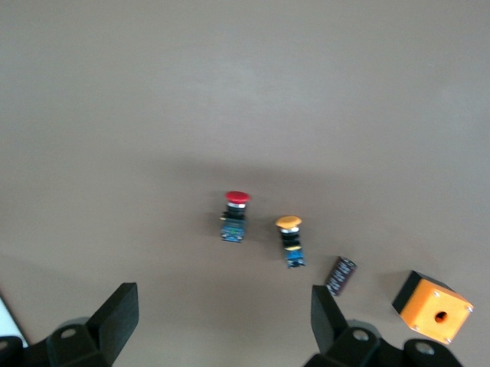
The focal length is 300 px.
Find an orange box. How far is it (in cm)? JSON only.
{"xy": [432, 307], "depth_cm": 46.6}
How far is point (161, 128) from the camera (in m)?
0.47
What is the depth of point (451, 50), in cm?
44.4
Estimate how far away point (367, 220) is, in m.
0.50
